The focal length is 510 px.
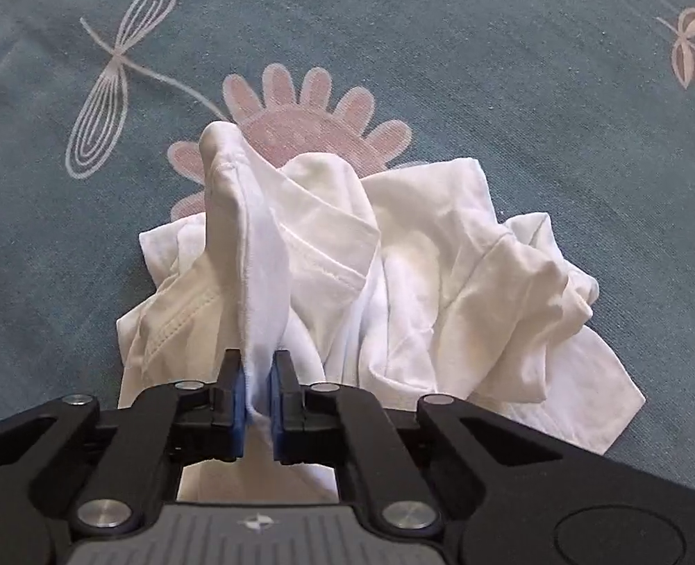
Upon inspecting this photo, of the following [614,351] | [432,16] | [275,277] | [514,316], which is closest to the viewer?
[275,277]

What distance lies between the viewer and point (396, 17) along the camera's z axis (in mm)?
277

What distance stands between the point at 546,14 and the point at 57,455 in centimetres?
33.0

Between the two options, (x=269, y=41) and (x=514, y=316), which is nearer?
(x=514, y=316)

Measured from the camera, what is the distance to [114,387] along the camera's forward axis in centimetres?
25.6

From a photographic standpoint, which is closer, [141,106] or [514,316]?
[514,316]

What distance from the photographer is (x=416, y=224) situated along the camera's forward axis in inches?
7.10

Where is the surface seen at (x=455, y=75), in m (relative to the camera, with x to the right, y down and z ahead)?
(0.064, -0.114, 0.272)

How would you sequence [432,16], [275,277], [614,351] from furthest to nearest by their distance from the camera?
[432,16] → [614,351] → [275,277]

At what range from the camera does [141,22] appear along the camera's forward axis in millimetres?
277

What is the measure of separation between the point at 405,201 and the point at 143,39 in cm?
20.9

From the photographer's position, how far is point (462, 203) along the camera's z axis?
181 mm

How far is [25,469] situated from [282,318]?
0.286 feet

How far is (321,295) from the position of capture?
0.154 meters

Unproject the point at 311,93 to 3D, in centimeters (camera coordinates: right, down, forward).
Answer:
(-1.8, -10.4, 27.2)

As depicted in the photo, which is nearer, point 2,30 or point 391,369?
point 391,369

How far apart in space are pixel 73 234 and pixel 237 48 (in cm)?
14.6

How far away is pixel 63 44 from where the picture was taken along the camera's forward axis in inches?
10.94

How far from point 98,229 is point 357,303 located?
180 mm

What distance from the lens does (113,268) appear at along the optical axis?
0.262 metres

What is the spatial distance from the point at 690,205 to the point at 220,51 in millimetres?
298

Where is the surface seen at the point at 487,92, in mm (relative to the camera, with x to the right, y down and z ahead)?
(82, -104, 270)

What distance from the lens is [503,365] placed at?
173mm
